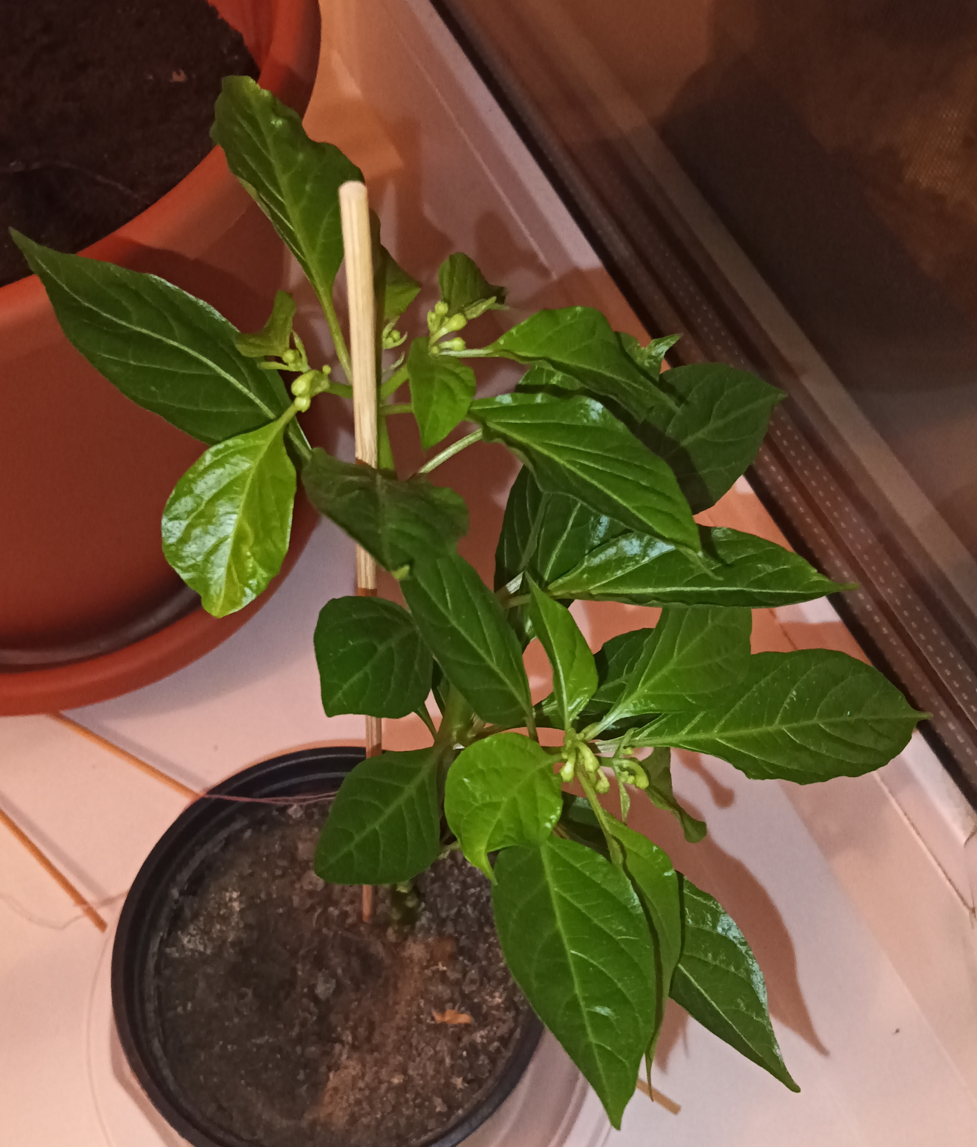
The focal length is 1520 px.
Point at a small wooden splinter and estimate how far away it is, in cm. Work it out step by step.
Pixel: (362, 389)
Endpoints: (357, 182), (368, 922)
Size in pixels = √((368 − 357)² + (922 − 182)²) = 740 px
Real size ≈ 22.2 cm
Depth = focal length × real size ÷ size in pixels = 1520 × 22.2 ÷ 740 = 45.6 cm
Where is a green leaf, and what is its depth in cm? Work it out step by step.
Pixel: (693, 580)
Endpoints: (555, 578), (851, 585)
Size in pixels = √((851 − 555)² + (585 − 578)²) = 296 px
Real size ≈ 10.1 cm
Depth = focal length × real size ÷ size in pixels = 1520 × 10.1 ÷ 296 = 51.9 cm
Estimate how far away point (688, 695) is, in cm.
55.2
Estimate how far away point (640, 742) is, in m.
0.564
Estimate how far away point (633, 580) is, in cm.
53.1
